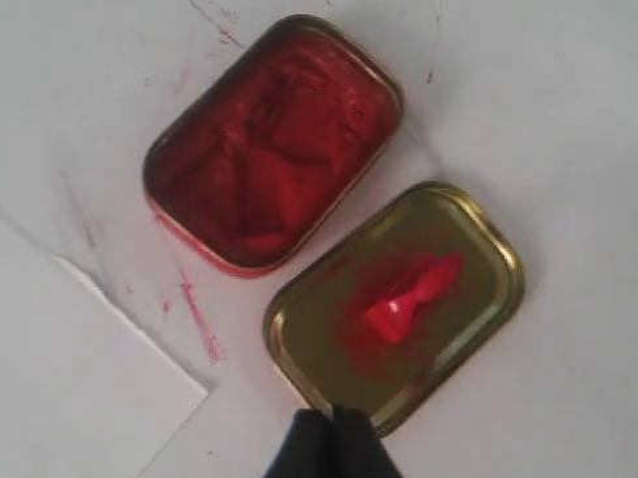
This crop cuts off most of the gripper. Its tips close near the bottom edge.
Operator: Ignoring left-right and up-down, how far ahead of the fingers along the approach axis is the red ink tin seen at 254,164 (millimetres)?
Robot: 215
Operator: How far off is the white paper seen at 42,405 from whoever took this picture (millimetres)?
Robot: 276
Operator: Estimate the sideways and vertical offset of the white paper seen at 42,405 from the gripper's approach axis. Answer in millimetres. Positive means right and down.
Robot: [-121, 73]
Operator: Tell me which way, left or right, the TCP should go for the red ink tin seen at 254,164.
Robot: left
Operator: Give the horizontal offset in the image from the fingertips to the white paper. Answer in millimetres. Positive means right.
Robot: -121
